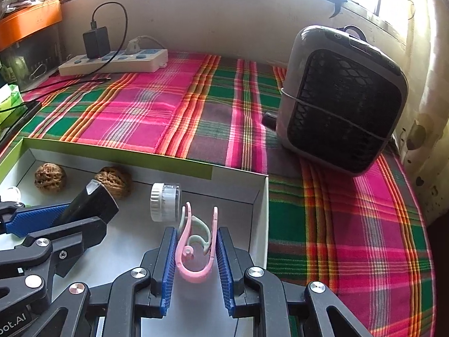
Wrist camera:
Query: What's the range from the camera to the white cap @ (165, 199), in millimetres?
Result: 128 mm
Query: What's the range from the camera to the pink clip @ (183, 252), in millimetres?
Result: 108 mm
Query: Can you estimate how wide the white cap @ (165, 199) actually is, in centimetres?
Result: 2 cm
